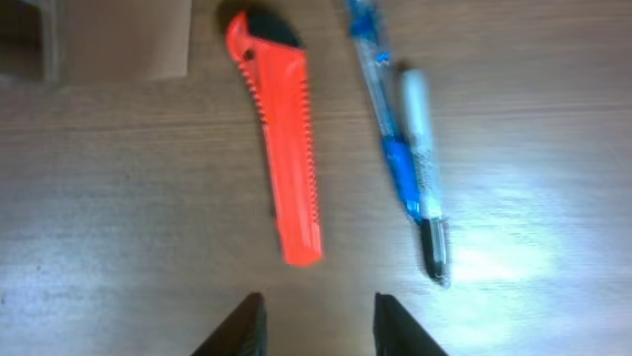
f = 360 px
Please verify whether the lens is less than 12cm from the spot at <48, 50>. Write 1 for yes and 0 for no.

0

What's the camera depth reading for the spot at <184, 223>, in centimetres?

I'd say 22.7cm.

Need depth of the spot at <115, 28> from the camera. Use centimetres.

I'd estimate 19.0cm.

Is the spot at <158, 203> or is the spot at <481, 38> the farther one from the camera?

I'd go with the spot at <158, 203>.

